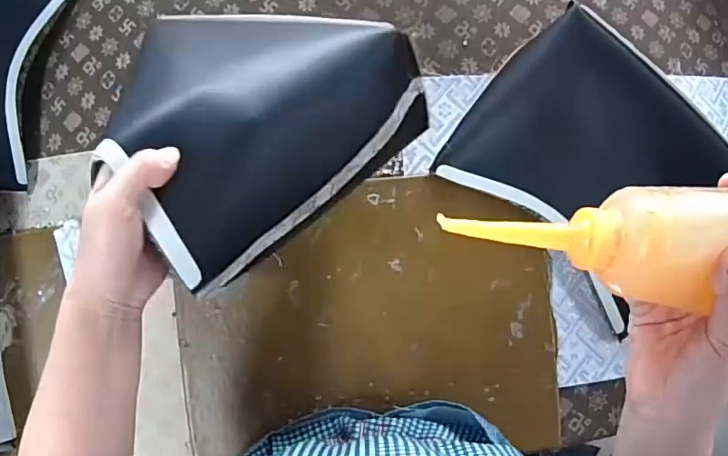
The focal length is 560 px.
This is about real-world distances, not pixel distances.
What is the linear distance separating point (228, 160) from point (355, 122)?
101mm

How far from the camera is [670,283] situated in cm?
24.8

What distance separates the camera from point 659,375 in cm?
28.0

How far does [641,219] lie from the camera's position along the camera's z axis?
9.38 inches

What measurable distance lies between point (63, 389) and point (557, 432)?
49.0 cm

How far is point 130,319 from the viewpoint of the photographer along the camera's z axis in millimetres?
341

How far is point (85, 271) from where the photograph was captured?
0.316 m

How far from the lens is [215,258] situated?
1.158 feet

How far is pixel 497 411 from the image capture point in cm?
56.1

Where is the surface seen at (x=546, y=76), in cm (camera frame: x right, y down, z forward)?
(19.0, -15.9, 54.5)

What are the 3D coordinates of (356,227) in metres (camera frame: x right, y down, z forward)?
(-0.008, 0.000, 0.592)

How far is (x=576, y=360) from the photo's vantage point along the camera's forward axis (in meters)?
0.578

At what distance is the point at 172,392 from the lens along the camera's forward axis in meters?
0.566

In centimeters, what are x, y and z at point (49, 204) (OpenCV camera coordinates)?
(-39.2, -2.6, 61.2)

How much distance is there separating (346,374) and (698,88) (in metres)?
0.571
